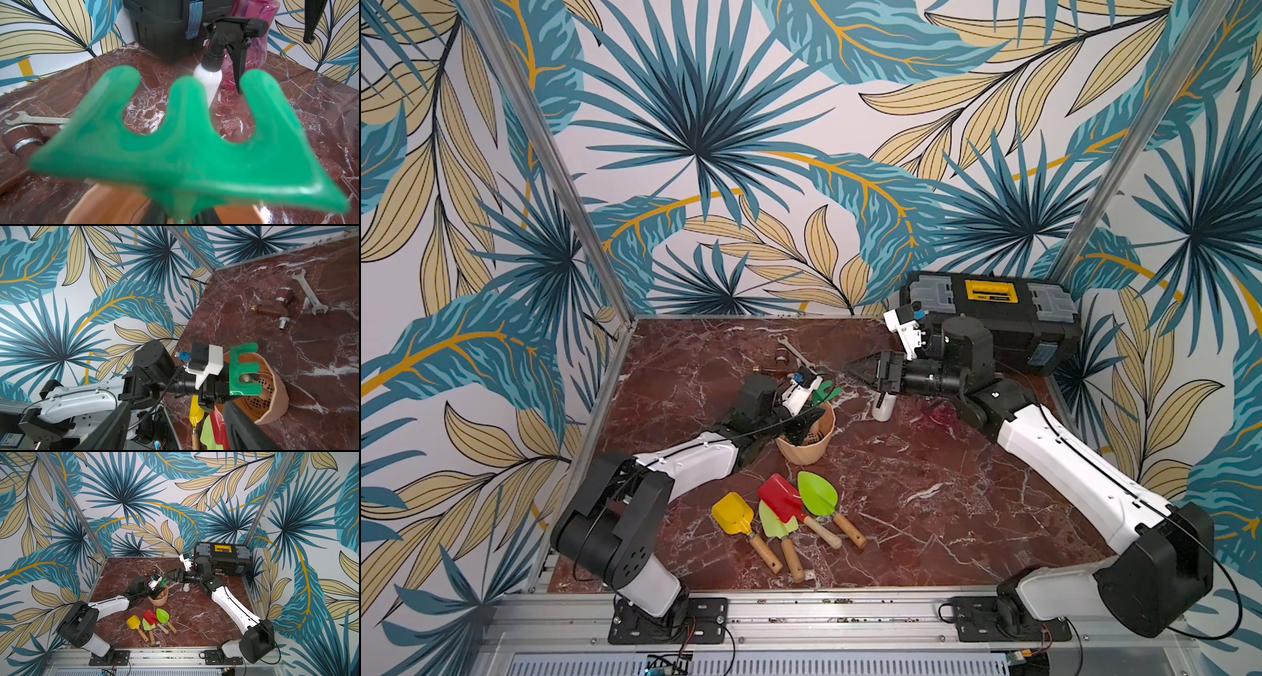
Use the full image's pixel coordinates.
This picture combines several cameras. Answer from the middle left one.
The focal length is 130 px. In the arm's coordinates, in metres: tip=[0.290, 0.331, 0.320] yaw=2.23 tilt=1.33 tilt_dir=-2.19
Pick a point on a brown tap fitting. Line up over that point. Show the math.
Brown tap fitting: pixel (276, 309)
Spot straight below the gripper: (298, 439)
Gap right in the image ≈ 0.095 m, ignoring height (the point only appears left of the landing spot because of the viewpoint)
Gap up in the image ≈ 0.260 m
Image right, in the arm's axes = (cos(yaw), sin(yaw)) = (cos(2.23), sin(2.23)) = (-0.612, 0.790)
Image up, in the arm's axes = (-sin(yaw), cos(yaw)) = (-0.790, -0.612)
Move = gap right × image right + gap up × image up = 0.095 × (-0.612, 0.790) + 0.260 × (-0.790, -0.612) = (-0.264, -0.084) m
New position = tip + move = (0.290, 0.331) + (-0.264, -0.084) = (0.026, 0.247) m
Length of the move = √((-0.264)² + (-0.084)²) = 0.277 m
Lined up already (within 0.02 m)? 0.277 ≥ 0.02, so no
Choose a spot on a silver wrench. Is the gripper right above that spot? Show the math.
Silver wrench: pixel (308, 294)
Spot straight below the gripper: (298, 439)
Gap right in the image ≈ 0.166 m
Gap up in the image ≈ 0.263 m
Image right, in the arm's axes = (cos(yaw), sin(yaw)) = (cos(2.23), sin(2.23)) = (-0.612, 0.790)
Image up, in the arm's axes = (-sin(yaw), cos(yaw)) = (-0.790, -0.612)
Move = gap right × image right + gap up × image up = 0.166 × (-0.612, 0.790) + 0.263 × (-0.790, -0.612) = (-0.309, -0.030) m
New position = tip + move = (0.290, 0.331) + (-0.309, -0.030) = (-0.019, 0.301) m
Length of the move = √((-0.309)² + (-0.030)²) = 0.310 m
Lined up (within 0.02 m)? 0.310 ≥ 0.02, so no
